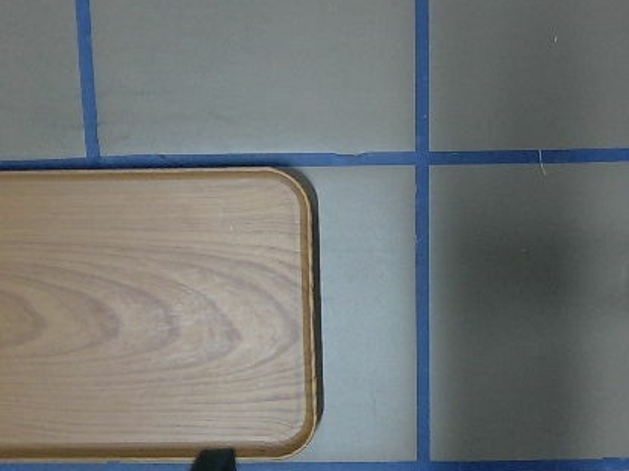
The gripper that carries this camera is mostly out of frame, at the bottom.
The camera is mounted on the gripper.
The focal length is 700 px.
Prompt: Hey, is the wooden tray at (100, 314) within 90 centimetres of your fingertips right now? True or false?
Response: true

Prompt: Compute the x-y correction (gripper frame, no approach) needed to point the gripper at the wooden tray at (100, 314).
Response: left 23.4 centimetres / down 6.0 centimetres

